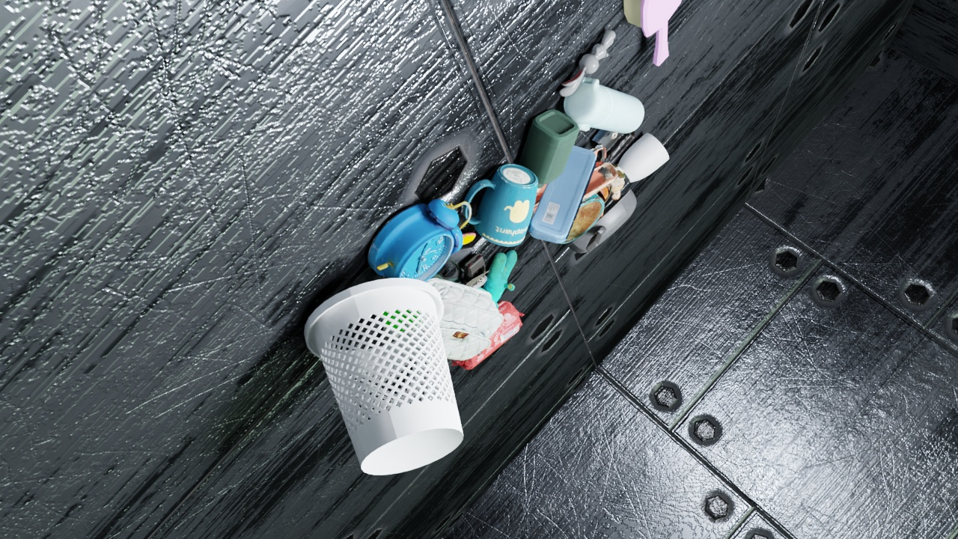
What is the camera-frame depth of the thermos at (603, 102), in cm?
110.0
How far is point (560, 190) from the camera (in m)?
1.099
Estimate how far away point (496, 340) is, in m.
1.365
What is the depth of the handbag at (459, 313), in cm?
113.9
